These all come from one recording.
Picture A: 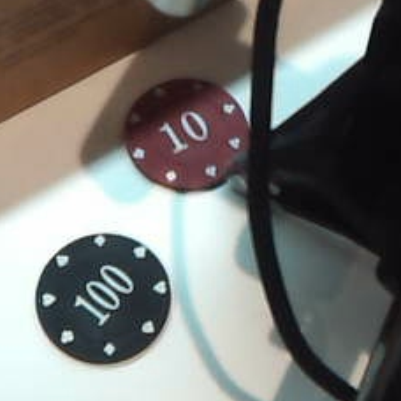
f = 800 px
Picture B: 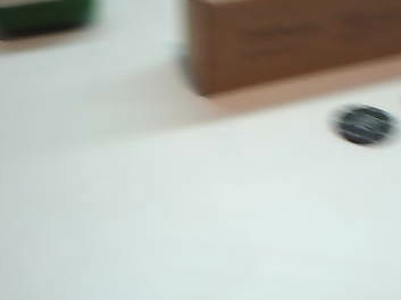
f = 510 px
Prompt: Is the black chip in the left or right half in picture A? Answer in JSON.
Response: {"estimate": "left"}

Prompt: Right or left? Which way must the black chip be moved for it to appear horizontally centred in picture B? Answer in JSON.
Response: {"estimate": "left"}

